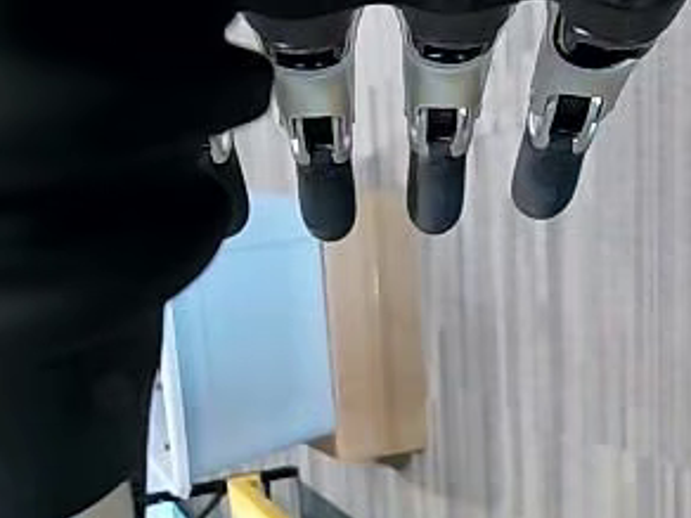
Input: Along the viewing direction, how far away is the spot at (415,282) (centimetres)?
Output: 108.7 centimetres
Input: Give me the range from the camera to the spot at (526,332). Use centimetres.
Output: 87.0 centimetres
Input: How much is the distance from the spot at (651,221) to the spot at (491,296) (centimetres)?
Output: 28.2 centimetres
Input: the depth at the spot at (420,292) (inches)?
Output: 42.8 inches
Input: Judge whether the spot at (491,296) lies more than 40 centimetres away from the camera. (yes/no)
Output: Yes
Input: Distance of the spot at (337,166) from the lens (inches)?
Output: 7.0 inches
